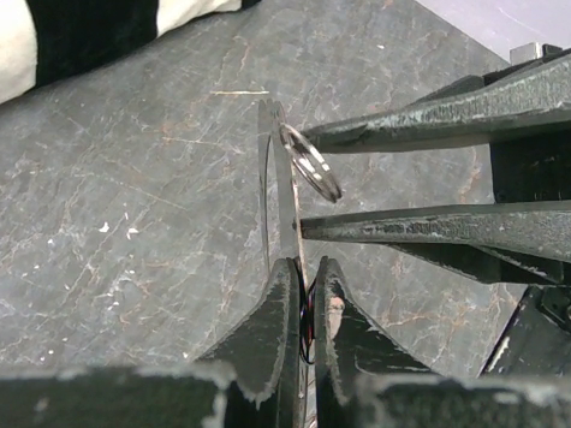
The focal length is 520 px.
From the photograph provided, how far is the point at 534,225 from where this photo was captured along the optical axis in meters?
0.113

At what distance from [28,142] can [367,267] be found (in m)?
0.356

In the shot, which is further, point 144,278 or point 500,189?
point 144,278

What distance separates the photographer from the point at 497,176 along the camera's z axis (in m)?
0.169

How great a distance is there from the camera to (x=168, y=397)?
0.109 ft

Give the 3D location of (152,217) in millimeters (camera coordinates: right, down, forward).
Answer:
(-126, 3, 501)

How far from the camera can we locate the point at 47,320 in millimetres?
432

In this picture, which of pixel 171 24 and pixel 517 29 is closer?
pixel 171 24

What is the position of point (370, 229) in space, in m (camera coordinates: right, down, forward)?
(0.020, 0.004, 0.123)

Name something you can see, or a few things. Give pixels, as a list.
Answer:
- keyring (311, 164)

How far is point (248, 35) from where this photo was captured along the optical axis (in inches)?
26.52

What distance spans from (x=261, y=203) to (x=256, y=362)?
0.456 m

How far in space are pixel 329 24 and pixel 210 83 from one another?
218 millimetres

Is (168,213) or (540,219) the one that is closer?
(540,219)

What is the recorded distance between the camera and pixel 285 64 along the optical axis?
2.156 feet

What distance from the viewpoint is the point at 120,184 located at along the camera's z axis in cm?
51.5

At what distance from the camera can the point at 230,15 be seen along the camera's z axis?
2.257 feet

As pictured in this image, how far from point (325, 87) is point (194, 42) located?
0.171 meters
